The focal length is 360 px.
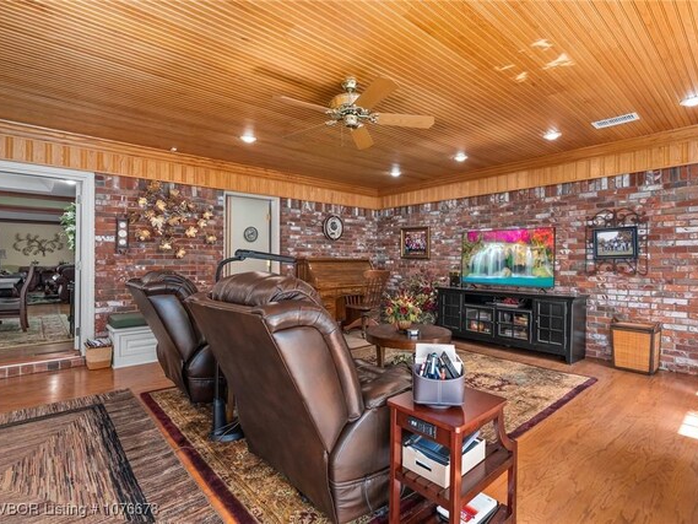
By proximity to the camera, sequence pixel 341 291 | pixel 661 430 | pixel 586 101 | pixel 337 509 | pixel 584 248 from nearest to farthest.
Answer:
1. pixel 337 509
2. pixel 661 430
3. pixel 586 101
4. pixel 584 248
5. pixel 341 291

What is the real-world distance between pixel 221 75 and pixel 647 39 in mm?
3000

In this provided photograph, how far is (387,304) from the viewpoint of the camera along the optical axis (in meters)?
7.19

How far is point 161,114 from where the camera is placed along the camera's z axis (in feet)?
12.1

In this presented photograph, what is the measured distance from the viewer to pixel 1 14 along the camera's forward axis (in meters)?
2.20

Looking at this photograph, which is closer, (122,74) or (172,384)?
(122,74)

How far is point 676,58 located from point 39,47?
4.40m

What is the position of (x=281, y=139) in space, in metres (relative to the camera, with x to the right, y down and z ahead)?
(-0.81, -1.48, 4.44)

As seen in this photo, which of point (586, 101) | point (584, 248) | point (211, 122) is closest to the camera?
point (586, 101)

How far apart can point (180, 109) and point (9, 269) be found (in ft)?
36.4

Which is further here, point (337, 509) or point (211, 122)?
point (211, 122)

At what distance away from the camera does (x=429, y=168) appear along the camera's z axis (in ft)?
18.8

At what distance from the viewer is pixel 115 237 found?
4.65m

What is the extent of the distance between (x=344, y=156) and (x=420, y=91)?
84.9 inches

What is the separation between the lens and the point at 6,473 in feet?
7.08

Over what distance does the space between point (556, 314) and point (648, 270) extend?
1.11 m

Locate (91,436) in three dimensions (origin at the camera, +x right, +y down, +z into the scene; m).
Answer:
(-1.77, 1.20, 2.58)

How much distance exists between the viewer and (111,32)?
2.35 meters

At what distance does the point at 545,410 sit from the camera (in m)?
2.93

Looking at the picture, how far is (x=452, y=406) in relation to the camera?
1442 mm

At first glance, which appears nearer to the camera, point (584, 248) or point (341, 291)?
point (584, 248)

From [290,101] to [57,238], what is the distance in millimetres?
12243

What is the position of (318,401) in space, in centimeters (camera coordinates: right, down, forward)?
(-12, 57, 150)
